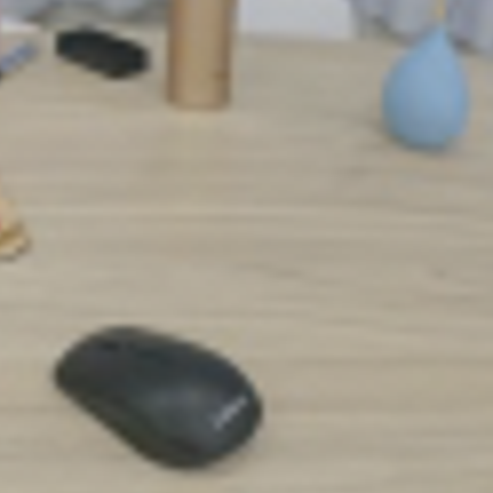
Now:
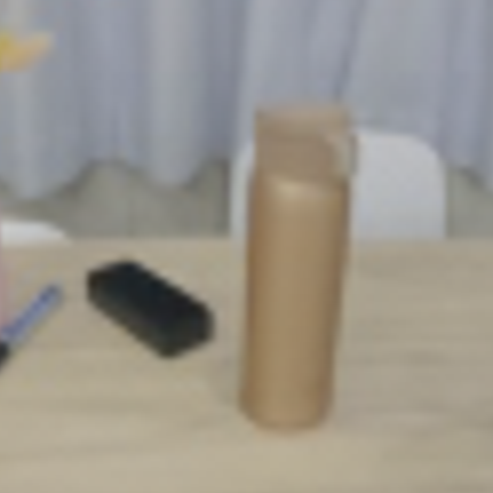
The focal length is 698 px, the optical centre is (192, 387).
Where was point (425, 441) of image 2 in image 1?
[297, 121]
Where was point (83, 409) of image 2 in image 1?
[52, 100]
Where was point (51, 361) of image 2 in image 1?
[29, 82]
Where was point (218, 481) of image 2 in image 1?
[146, 128]
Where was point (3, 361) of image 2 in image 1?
out of view
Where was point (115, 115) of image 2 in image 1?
out of view
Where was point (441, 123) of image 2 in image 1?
out of view
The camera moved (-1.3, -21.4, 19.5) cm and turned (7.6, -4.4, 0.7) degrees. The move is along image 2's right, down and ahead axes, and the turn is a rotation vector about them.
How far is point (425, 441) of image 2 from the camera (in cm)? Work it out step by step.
In image 1: (297, 121)
Lens distortion: too large to triangulate
Depth ~ 47.3 cm
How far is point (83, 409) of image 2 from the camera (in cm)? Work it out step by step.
In image 1: (52, 100)
Lens distortion: too large to triangulate
Depth ~ 49.8 cm
